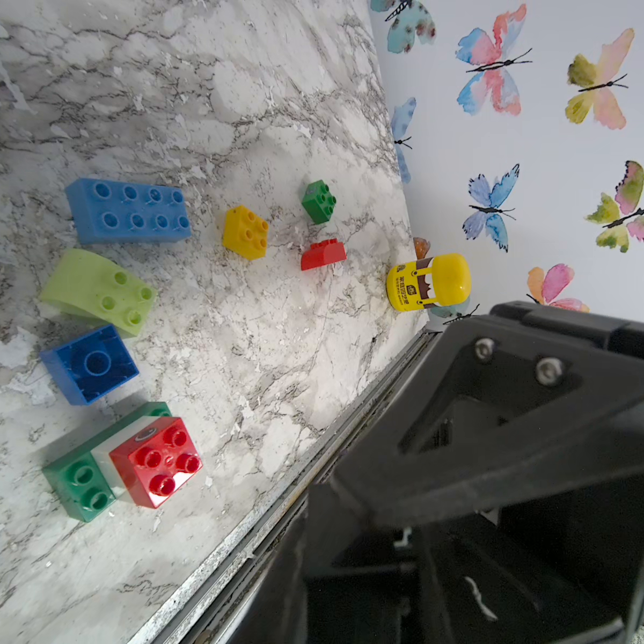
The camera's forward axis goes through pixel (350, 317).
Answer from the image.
[request] Give the yellow-lidded jar's coordinates in the camera frame, in meters, with axes x forward, y right, z up.
[reply] 0.543, 0.109, 0.063
